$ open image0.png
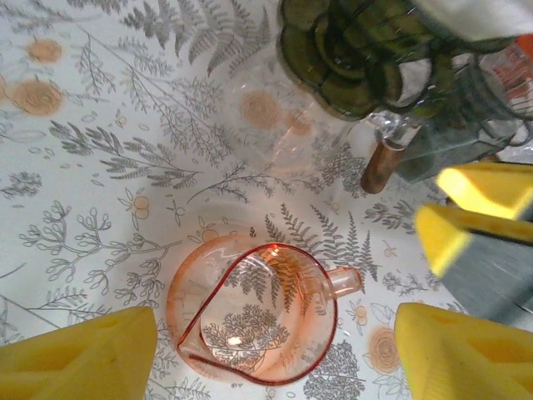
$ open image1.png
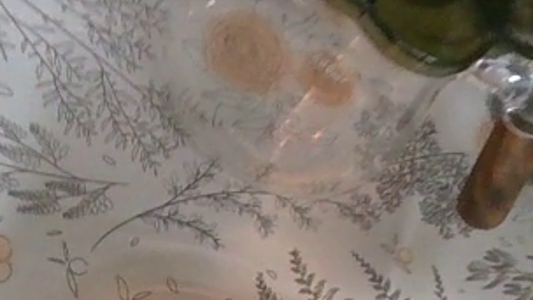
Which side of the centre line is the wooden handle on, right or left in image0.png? right
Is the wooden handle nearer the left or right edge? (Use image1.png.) right
